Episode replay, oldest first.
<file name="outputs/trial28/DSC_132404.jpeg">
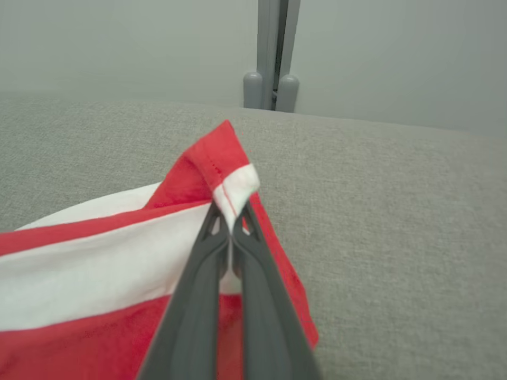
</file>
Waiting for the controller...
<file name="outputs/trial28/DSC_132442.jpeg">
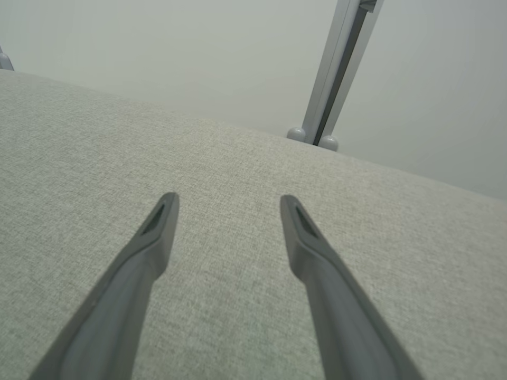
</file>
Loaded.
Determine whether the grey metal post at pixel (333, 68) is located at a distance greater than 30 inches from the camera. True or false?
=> false
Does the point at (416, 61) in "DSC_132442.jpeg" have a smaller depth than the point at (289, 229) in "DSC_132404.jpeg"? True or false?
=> false
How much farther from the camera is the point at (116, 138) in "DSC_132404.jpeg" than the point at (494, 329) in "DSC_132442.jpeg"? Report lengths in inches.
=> 3.3 inches
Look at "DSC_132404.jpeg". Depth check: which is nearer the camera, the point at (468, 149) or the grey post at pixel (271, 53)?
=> the point at (468, 149)
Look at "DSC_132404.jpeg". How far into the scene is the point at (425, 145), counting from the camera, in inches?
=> 9.5 inches
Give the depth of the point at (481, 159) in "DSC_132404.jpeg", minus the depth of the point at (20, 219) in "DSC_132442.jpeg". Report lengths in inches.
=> 3.2 inches
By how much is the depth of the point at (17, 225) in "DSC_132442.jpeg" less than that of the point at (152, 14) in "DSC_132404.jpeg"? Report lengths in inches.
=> 11.6 inches
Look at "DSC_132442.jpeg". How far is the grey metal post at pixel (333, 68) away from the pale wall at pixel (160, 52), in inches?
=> 15.0 inches
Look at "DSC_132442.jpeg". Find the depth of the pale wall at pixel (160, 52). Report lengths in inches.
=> 22.3 inches
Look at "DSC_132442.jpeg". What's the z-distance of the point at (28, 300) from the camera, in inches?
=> 4.5 inches
